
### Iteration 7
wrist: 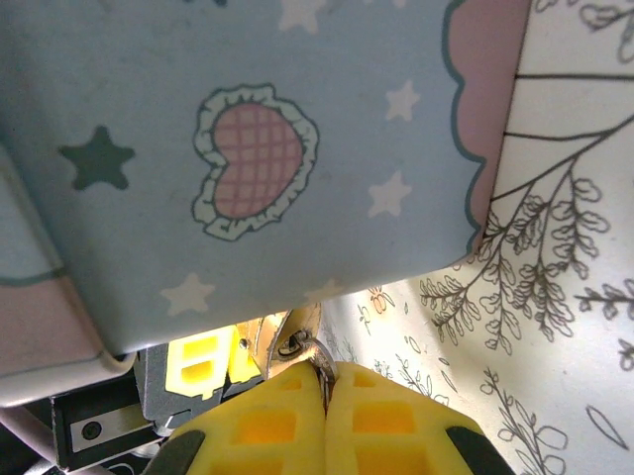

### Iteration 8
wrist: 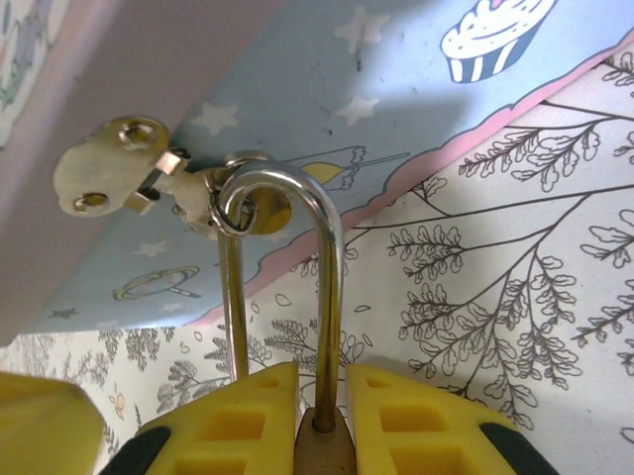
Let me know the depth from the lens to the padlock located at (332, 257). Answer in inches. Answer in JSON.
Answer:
{"answer_in": 2.8}
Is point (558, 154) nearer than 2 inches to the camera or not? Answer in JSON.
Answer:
{"answer": false}
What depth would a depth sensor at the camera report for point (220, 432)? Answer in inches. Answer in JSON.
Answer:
{"answer_in": 2.8}
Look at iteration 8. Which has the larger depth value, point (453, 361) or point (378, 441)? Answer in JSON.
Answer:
{"answer": "point (453, 361)"}
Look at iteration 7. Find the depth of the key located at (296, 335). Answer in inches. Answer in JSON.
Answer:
{"answer_in": 3.7}
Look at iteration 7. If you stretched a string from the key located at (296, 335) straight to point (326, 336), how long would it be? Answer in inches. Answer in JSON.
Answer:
{"answer_in": 3.8}
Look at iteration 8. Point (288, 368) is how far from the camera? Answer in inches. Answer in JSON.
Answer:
{"answer_in": 3.4}
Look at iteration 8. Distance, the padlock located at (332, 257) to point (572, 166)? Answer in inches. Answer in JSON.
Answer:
{"answer_in": 2.0}
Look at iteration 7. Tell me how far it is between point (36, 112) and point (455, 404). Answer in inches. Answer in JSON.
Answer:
{"answer_in": 3.6}
